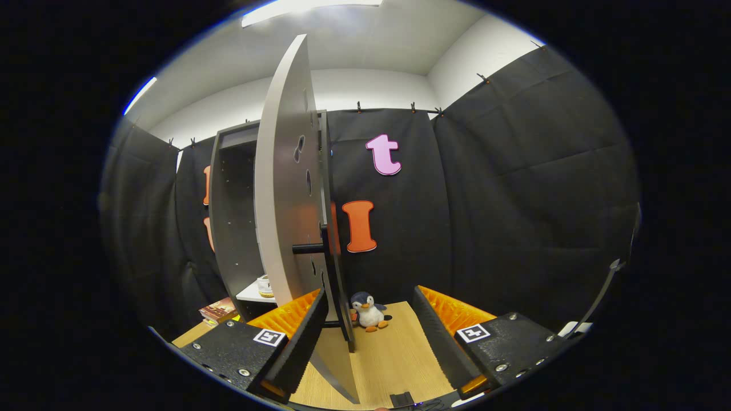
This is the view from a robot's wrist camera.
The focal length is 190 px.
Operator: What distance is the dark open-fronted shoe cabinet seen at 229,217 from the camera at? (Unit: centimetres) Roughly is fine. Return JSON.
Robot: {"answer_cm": 50}
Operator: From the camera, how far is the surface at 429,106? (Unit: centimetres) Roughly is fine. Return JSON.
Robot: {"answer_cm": 117}
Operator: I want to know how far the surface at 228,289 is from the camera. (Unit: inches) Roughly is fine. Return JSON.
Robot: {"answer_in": 16}
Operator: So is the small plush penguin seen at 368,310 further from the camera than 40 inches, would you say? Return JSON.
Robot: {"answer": false}
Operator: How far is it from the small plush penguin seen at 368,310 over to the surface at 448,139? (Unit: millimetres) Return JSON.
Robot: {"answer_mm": 1121}
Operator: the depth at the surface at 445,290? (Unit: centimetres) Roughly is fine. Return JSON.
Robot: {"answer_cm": 95}
